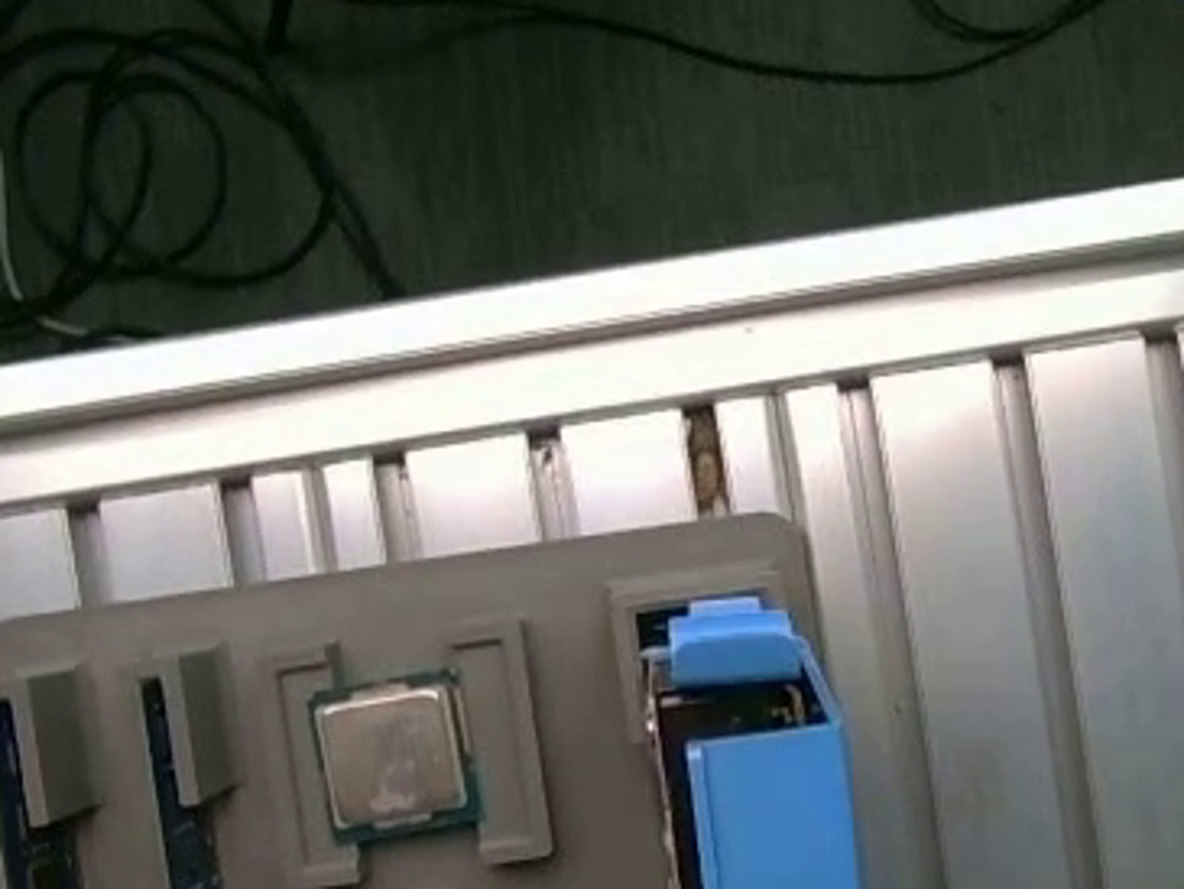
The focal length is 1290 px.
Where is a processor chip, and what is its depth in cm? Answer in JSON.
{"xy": [397, 770], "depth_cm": 30.7}
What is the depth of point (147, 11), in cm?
116.2
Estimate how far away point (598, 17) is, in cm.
115.8
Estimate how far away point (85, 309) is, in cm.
116.3
